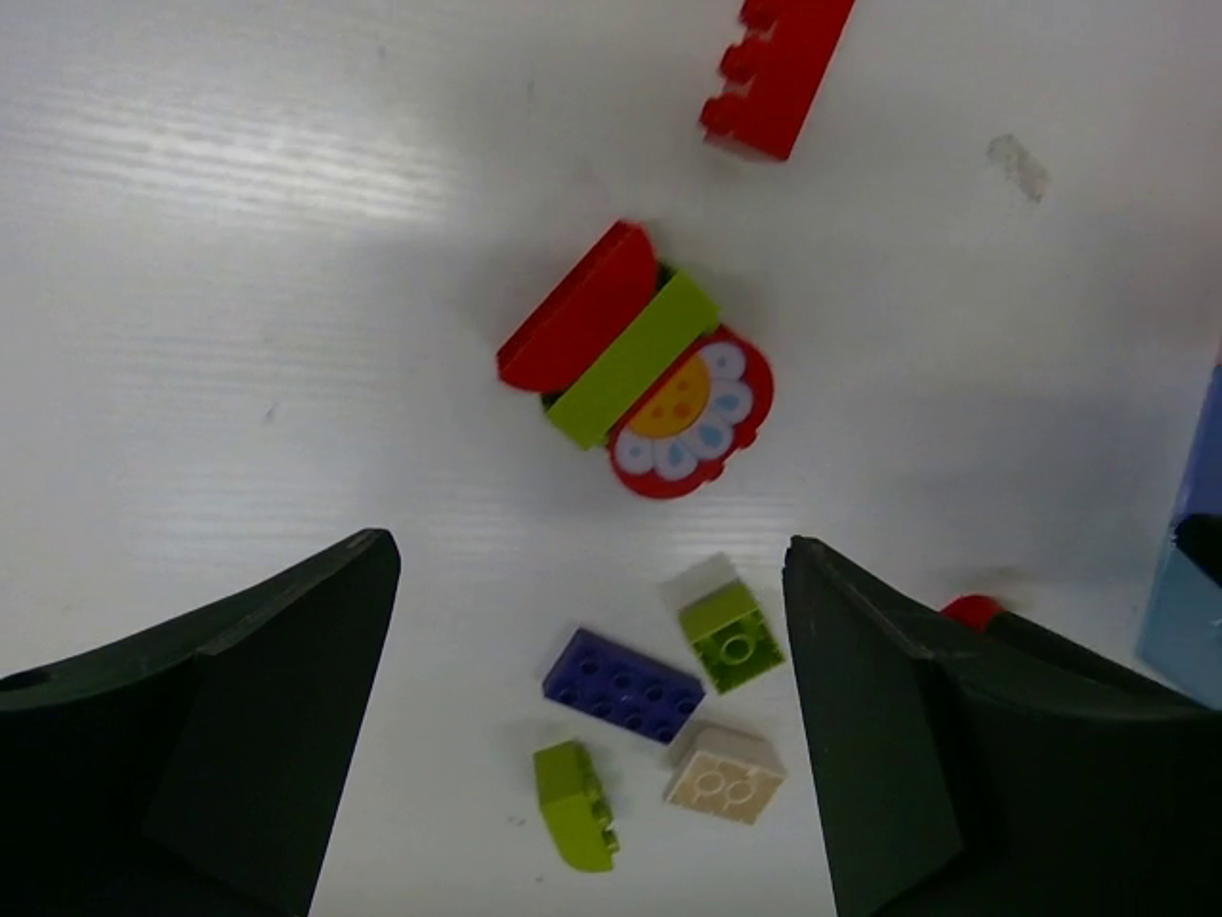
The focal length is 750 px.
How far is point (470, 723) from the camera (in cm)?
31.6
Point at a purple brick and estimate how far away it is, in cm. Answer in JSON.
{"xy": [600, 679], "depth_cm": 30.6}
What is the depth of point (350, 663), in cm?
12.6
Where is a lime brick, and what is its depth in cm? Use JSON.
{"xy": [728, 631], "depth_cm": 29.7}
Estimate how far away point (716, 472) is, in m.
0.259
